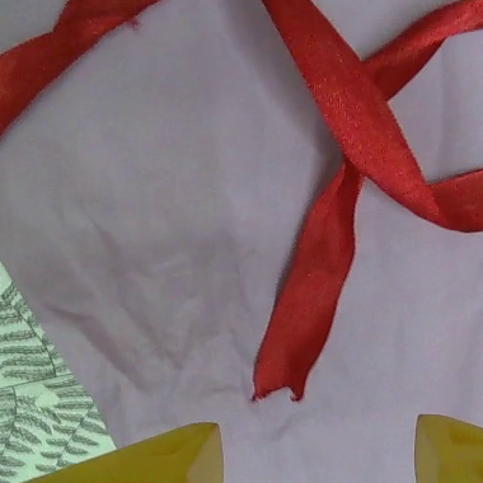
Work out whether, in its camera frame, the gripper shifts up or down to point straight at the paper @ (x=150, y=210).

Head up to aim at the paper @ (x=150, y=210).

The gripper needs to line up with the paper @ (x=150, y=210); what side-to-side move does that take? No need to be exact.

0.05 meters to the left, approximately.

